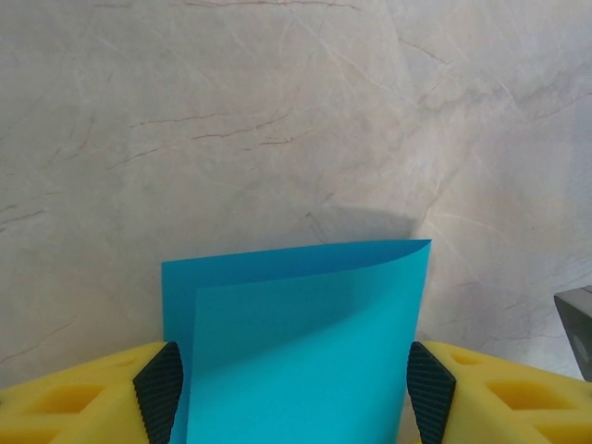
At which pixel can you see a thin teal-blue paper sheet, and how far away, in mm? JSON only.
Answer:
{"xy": [296, 351], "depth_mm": 117}

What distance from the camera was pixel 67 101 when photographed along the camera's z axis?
7.7 centimetres

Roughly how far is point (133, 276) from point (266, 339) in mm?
44

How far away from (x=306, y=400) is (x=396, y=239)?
66 millimetres

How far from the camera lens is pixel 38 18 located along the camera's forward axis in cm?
7.2

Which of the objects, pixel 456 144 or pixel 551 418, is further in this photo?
pixel 456 144

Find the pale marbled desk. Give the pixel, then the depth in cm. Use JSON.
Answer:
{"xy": [277, 111], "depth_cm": 10.3}

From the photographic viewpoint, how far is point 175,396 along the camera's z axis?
0.294 ft

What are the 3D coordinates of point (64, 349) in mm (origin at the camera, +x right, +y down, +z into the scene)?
(-53, 30, 84)

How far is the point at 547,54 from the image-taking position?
0.172m

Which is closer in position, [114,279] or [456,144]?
[114,279]

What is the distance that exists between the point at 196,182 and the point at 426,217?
3.70 inches

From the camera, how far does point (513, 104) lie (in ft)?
0.538

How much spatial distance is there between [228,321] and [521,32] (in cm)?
17.2

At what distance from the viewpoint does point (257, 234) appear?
0.106 m

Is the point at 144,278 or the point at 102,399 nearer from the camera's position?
the point at 102,399

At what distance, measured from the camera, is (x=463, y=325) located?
172mm

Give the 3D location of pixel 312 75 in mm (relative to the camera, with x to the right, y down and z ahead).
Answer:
(6, -44, 107)

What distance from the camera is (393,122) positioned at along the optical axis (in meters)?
0.127
